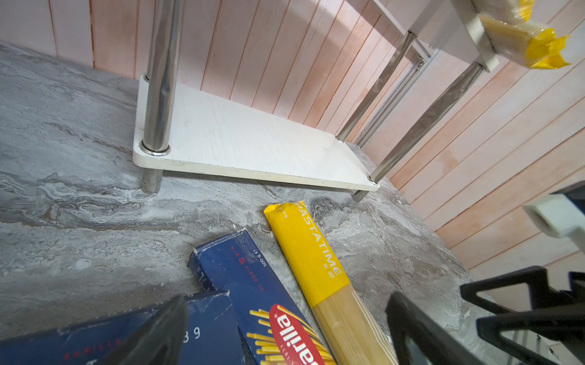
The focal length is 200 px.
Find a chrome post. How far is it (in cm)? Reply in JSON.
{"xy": [464, 81], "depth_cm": 36.7}
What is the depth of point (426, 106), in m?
0.761
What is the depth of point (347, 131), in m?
0.575
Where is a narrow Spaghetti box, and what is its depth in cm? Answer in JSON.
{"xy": [228, 264], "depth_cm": 21.8}
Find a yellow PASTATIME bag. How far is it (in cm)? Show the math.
Location: (320, 272)
Opposite edges: (285, 203), (330, 295)
Apparent size = √((330 − 285)² + (295 − 203)²) = 102 px
True size ≈ 14.5 cm
Distance = focal length × true size ÷ apparent size = 200 × 14.5 ÷ 102 = 28.4 cm
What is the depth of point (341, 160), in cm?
49.5
